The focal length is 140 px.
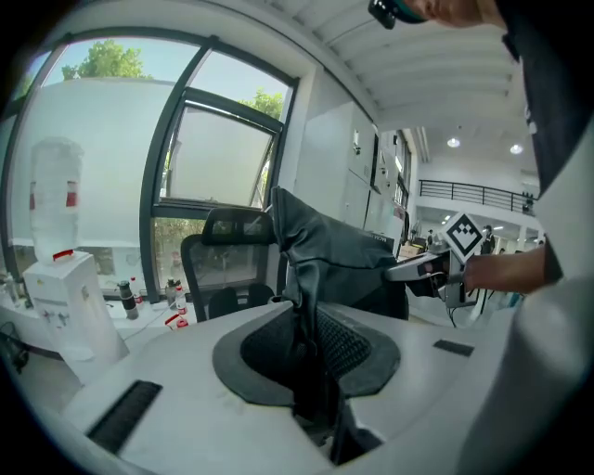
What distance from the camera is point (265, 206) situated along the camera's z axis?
1.161 metres

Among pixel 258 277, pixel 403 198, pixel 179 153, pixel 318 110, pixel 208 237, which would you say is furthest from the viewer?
pixel 403 198

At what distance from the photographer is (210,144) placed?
88.8 cm

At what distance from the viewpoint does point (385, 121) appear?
4.812 feet

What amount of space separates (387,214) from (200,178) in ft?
5.475

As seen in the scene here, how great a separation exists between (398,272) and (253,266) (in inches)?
24.28

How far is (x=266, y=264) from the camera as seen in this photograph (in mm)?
709

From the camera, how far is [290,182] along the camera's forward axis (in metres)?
1.012

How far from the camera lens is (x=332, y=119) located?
2.334 feet

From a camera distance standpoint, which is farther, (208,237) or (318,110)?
(318,110)

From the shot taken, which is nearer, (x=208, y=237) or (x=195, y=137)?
(x=208, y=237)

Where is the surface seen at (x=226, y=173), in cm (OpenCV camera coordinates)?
(-62.7, -55.8, 107.8)

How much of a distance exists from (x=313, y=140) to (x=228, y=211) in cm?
72.2

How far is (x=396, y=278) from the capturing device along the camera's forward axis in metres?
0.199

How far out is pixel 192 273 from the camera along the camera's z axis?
19.76 inches

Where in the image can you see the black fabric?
(320,246)

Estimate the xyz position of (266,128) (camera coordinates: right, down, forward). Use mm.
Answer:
(-281, -948, 1026)

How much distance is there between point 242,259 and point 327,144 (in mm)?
810
